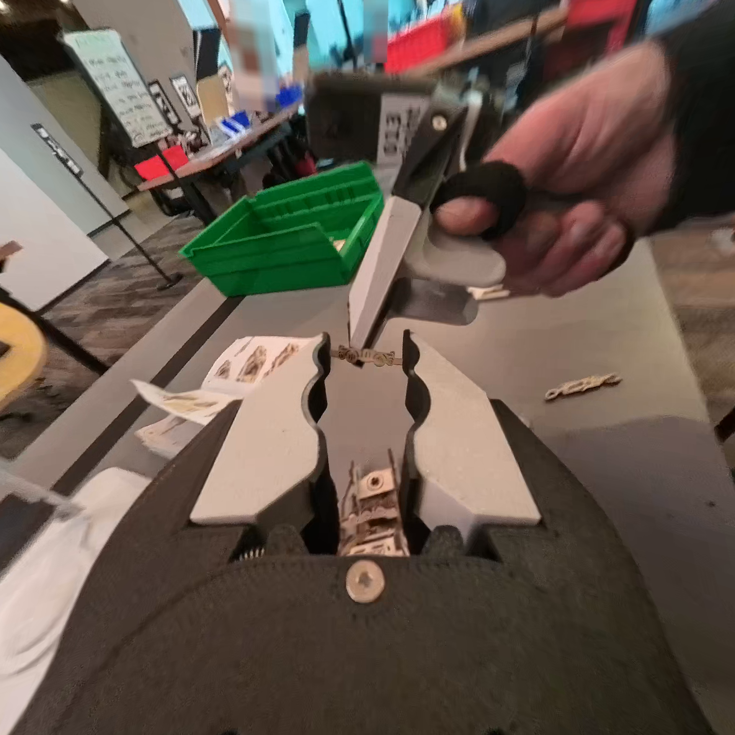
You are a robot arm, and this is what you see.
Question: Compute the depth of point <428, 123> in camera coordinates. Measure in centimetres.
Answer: roughly 12.8 cm

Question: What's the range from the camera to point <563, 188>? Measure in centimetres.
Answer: roughly 14.8 cm

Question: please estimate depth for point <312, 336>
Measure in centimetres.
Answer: roughly 41.3 cm

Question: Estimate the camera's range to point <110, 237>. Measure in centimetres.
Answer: roughly 426.9 cm

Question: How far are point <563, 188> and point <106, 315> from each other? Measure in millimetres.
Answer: roughly 3620 mm

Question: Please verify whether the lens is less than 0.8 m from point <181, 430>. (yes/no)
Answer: yes

